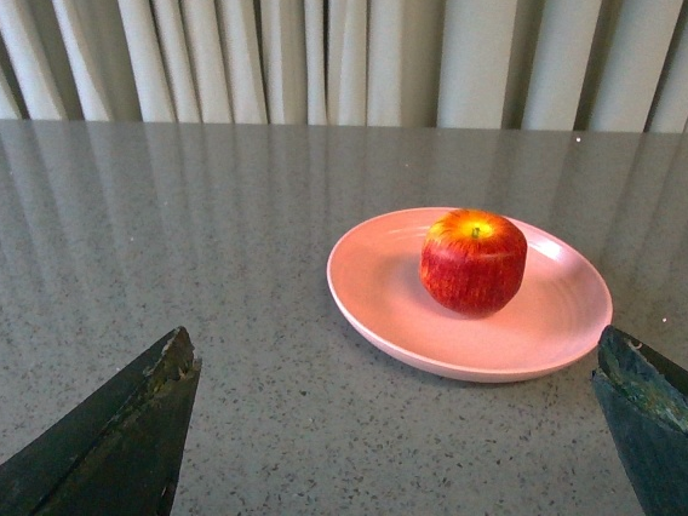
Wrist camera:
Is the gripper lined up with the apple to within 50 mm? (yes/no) no
